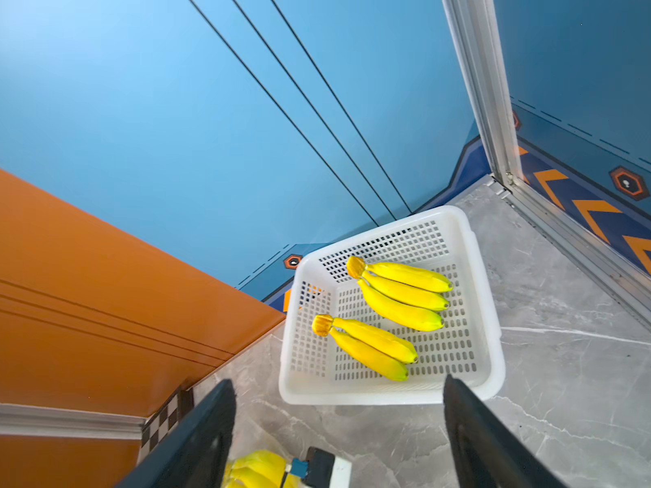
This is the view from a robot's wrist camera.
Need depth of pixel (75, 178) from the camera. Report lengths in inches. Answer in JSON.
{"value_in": 16.0}

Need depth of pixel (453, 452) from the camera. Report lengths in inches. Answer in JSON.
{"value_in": 3.4}

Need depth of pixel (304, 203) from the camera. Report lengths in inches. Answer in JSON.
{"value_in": 20.5}

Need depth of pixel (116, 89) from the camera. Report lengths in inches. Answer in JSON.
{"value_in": 13.8}

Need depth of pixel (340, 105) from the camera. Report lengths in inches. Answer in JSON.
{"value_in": 16.5}

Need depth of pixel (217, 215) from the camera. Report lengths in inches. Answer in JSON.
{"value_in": 19.6}

